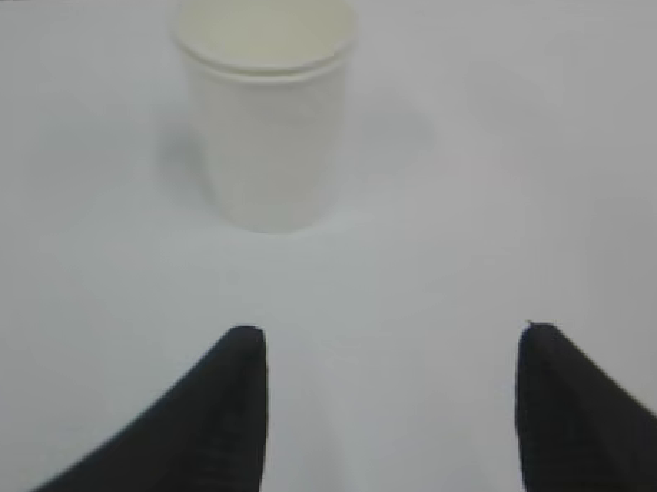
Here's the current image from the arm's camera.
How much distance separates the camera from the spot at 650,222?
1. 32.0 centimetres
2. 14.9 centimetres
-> 1
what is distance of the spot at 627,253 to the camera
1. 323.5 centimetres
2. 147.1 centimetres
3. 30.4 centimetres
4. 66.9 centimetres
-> 3
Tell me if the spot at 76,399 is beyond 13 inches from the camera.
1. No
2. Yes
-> 1
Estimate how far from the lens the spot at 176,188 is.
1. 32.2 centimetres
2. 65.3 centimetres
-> 1
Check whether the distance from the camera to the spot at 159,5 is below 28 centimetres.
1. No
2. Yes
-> 1
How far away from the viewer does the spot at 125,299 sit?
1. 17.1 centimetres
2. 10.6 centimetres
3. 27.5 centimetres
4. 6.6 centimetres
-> 3
